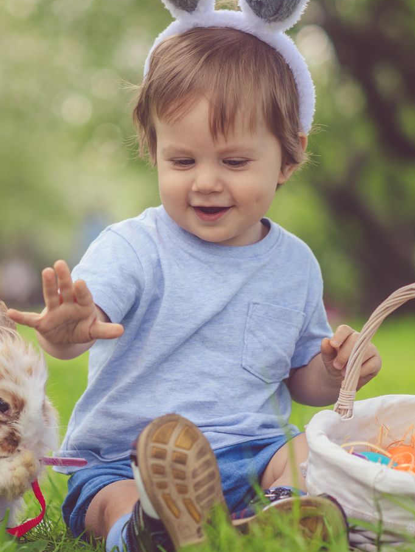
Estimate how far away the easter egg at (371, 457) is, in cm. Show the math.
Edge pixels: (351, 452), (390, 461)
Real span ≈ 10.6 cm
Span in pixels = √((390 − 351)² + (461 − 452)²) = 40 px
Focal length ≈ 880 px
Depth = focal length × real span / span in pixels = 880 × 10.6 / 40 = 233.2 cm
